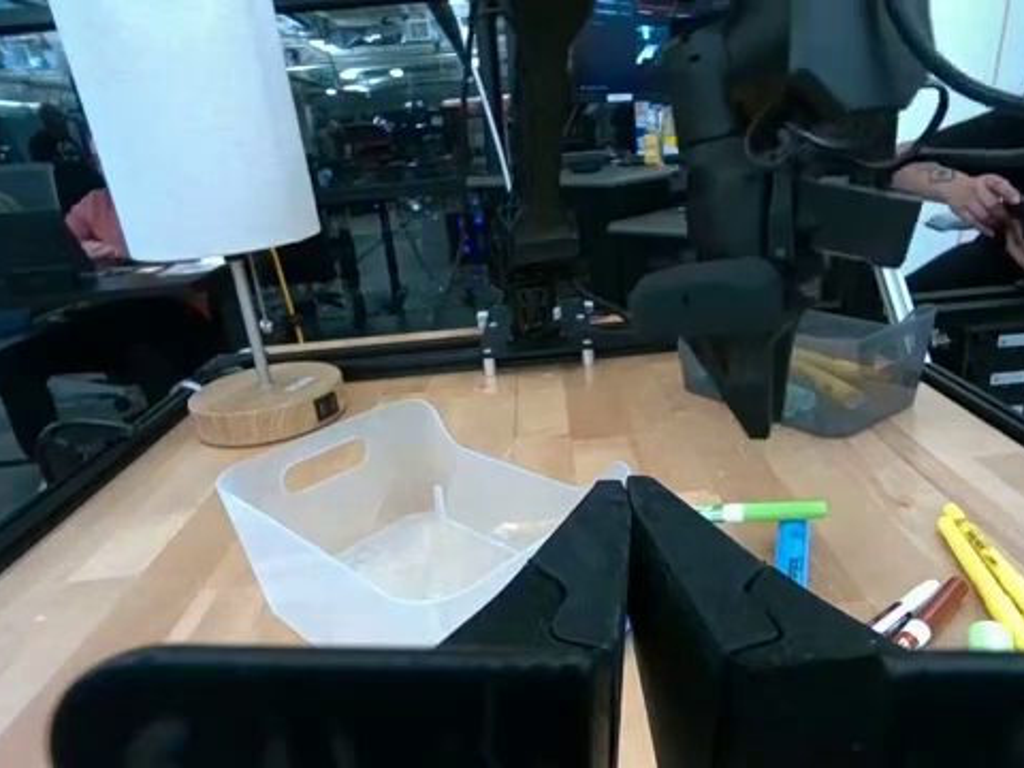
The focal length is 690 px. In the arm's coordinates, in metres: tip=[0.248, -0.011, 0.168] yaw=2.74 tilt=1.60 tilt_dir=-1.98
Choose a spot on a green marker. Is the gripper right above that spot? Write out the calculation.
Green marker: at (760, 510)
Spot straight below the gripper: below the image
Error right in the image ≈ 0.097 m
Error up in the image ≈ 0.273 m
Image right, in the arm's axes = (cos(yaw), sin(yaw)) = (cos(2.74), sin(2.74)) = (-0.920, 0.391)
Image up, in the arm's axes = (-sin(yaw), cos(yaw)) = (-0.391, -0.920)
Move = error right * image right + error up * image up = 0.097 * (-0.920, 0.391) + 0.273 * (-0.391, -0.920) = (-0.196, -0.213) m
Goal = tip + move = (0.248, -0.011) + (-0.196, -0.213) = (0.052, -0.224) m
Length of the move = sqrt((-0.196)^2 + (-0.213)^2) = 0.289 m
Lined up (within 0.02 m)? 0.289 >= 0.02, so no
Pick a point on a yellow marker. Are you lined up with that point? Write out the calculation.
Yellow marker: at (997, 600)
Spot straight below the gripper: below the image
Error right in the image ≈ 0.194 m
Error up in the image ≈ 0.192 m
Image right, in the arm's axes = (cos(yaw), sin(yaw)) = (cos(2.74), sin(2.74)) = (-0.920, 0.391)
Image up, in the arm's axes = (-sin(yaw), cos(yaw)) = (-0.391, -0.920)
Move = error right * image right + error up * image up = 0.194 * (-0.920, 0.391) + 0.192 * (-0.391, -0.920) = (-0.254, -0.101) m
Goal = tip + move = (0.248, -0.011) + (-0.254, -0.101) = (-0.006, -0.112) m
Length of the move = sqrt((-0.254)^2 + (-0.101)^2) = 0.273 m
Lined up (within 0.02 m)? 0.273 >= 0.02, so no
